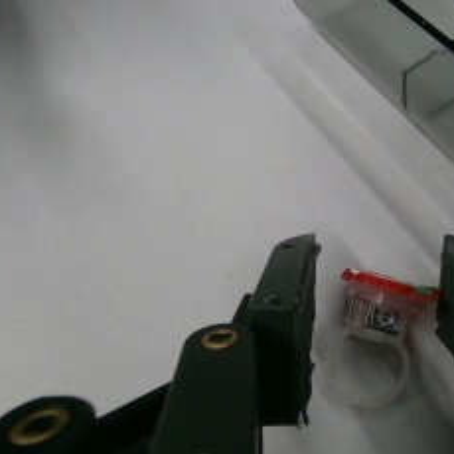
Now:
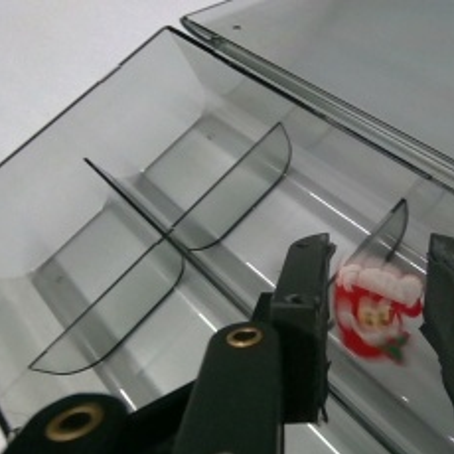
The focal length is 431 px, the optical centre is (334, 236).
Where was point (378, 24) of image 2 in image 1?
out of view
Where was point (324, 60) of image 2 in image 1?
out of view
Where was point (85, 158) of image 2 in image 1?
out of view
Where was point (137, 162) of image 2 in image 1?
out of view
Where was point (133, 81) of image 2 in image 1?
out of view
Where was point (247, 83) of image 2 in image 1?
out of view
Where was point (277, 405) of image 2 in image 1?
on the gripper
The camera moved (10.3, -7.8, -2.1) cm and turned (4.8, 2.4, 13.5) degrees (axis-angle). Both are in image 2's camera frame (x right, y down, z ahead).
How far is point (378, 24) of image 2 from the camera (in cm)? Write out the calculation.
In image 1: out of view, so can't triangulate
Depth by eye ≈ 21.2 cm
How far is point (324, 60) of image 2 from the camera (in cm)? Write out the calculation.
In image 1: out of view, so can't triangulate
Depth by eye ≈ 20.8 cm
